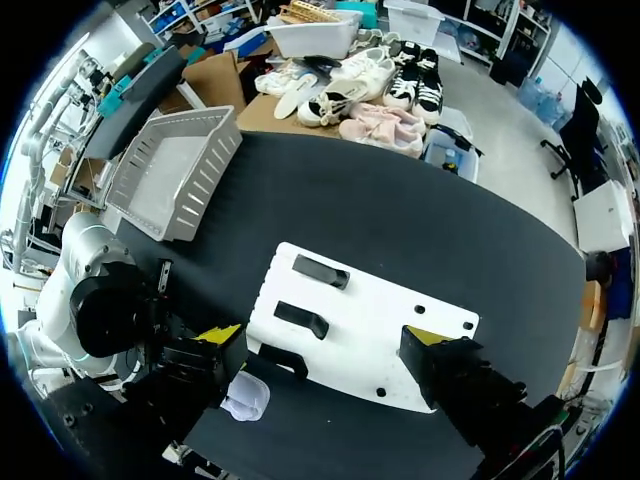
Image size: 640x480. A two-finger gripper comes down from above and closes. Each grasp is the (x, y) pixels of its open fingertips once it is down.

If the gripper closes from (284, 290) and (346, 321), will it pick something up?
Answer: No

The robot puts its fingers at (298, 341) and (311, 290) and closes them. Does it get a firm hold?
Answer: Yes

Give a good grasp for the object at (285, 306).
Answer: [[298, 332], [311, 301]]

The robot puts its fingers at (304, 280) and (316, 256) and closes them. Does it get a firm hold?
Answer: Yes

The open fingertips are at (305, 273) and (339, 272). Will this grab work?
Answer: No

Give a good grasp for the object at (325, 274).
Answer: [[316, 288], [328, 257]]

